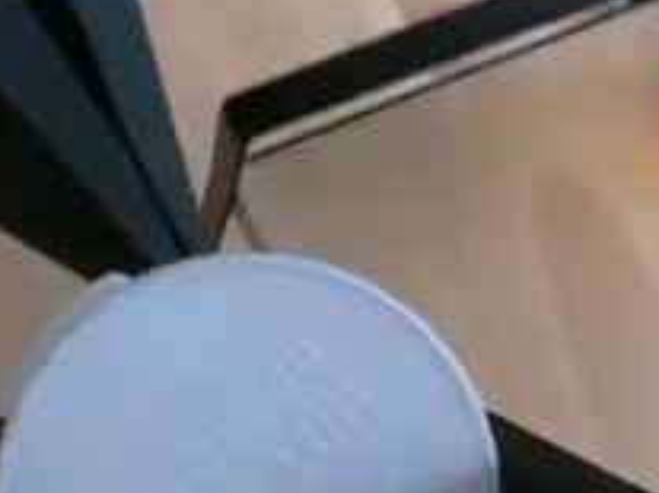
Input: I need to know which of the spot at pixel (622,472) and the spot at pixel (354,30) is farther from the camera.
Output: spot at pixel (354,30)
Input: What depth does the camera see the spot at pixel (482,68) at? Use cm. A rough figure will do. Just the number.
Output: 25
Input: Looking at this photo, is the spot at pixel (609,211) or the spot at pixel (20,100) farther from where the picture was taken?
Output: spot at pixel (609,211)
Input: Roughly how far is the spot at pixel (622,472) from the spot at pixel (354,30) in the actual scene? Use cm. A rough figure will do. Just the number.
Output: 25
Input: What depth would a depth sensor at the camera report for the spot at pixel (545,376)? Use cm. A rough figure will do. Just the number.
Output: 23
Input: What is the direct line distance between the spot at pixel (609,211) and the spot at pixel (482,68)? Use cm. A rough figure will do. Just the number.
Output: 4
